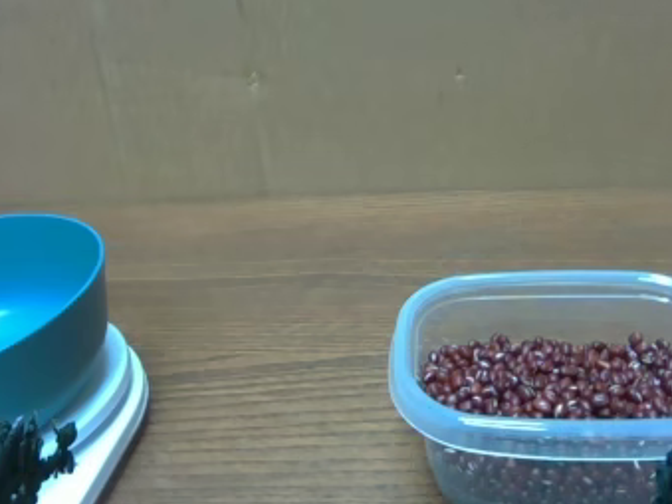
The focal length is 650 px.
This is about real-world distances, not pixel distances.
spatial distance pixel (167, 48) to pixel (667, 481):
59 cm
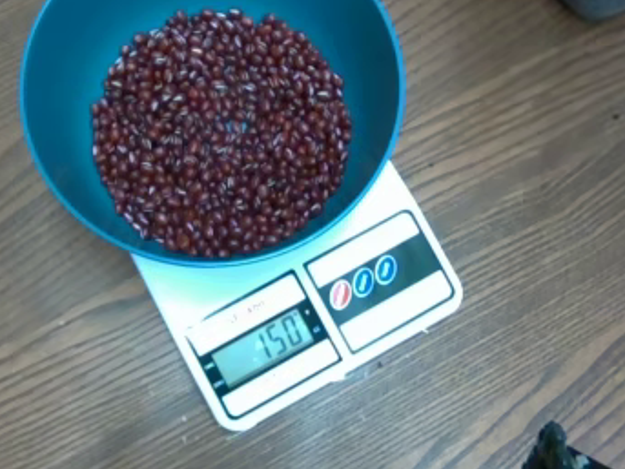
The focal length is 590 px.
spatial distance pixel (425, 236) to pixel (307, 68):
11 cm
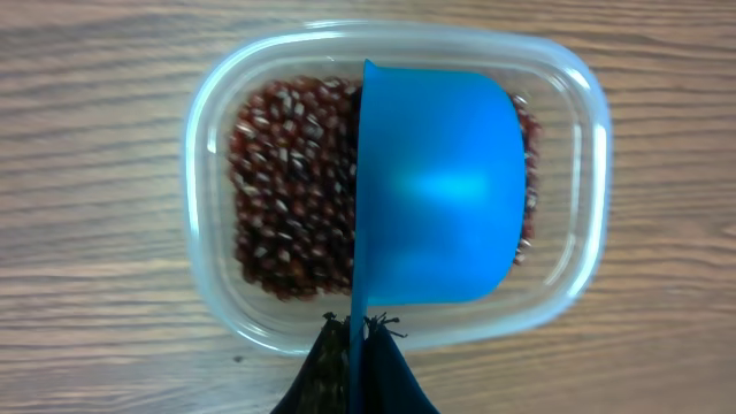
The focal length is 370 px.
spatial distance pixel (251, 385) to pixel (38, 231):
13 cm
